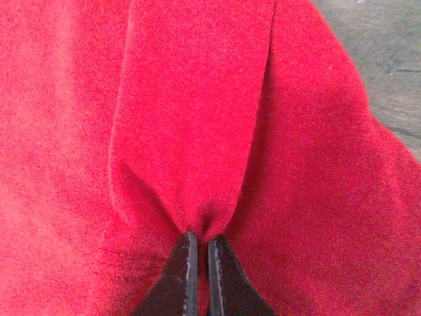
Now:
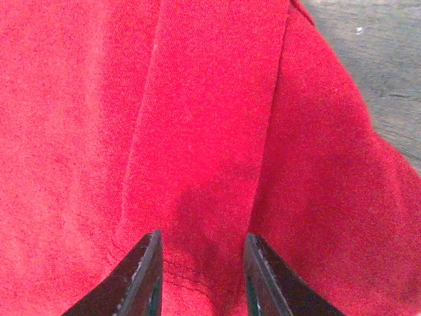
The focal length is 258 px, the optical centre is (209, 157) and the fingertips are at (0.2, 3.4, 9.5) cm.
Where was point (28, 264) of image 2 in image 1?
[1, 274]
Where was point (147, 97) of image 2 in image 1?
[123, 84]
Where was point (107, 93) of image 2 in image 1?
[78, 82]
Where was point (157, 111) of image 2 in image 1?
[134, 100]
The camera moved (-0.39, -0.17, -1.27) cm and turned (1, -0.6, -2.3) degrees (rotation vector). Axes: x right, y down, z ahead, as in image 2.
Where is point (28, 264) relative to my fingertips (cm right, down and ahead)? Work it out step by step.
Same point in image 1: (1, 274)
Lens distortion: small
Without the rotation = (1, 274) rotated by (-1, 0.6, 2.3) degrees = (-1, 270)
Disparity in x = -1 − 28 = -29 px
Pixels from centre = -1 − 209 = -210 px
Depth = (focal length × move right − pixels from centre × move ahead) ÷ disparity = (258 × (-0.39) − (-210) × (-1.27)) ÷ (-29) = (-100.62 − 266.7) ÷ (-29) = -367.32 ÷ (-29) = 12.7 cm
Right of the camera = (x − centre x) × depth ÷ focal length = (28 − 209) × 12.7 ÷ 258 = -8.9 cm
Down from the camera = (y − centre y) × depth ÷ focal length = (264 − 157) × 12.7 ÷ 258 = 5.3 cm
Offset = (right, down, depth) − fingertips = (-8.9, 5.3, 12.7) − (0.2, 3.4, 9.5) = (-9.1, 1.9, 3.2) cm
Would closing now pinch that exact spot? no
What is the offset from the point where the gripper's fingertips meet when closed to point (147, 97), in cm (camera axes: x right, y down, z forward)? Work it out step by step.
Same point in image 1: (123, 84)
Lens distortion: small
Without the rotation = (123, 84) rotated by (-1, 0.6, 2.3) degrees = (129, 86)
Disparity in x = 129 − 147 = -18 px
Pixels from centre = 129 − 209 = -80 px
Depth = (focal length × move right − pixels from centre × move ahead) ÷ disparity = (258 × (-0.39) − (-80) × (-1.27)) ÷ (-18) = (-100.62 − 101.6) ÷ (-18) = -202.22 ÷ (-18) = 11.2 cm
Right of the camera = (x − centre x) × depth ÷ focal length = (147 − 209) × 11.2 ÷ 258 = -2.7 cm
Down from the camera = (y − centre y) × depth ÷ focal length = (97 − 157) × 11.2 ÷ 258 = -2.6 cm
Offset = (right, down, depth) − fingertips = (-2.7, -2.6, 11.2) − (0.2, 3.4, 9.5) = (-2.9, -6.0, 1.7) cm
Would closing now pinch that exact spot? no
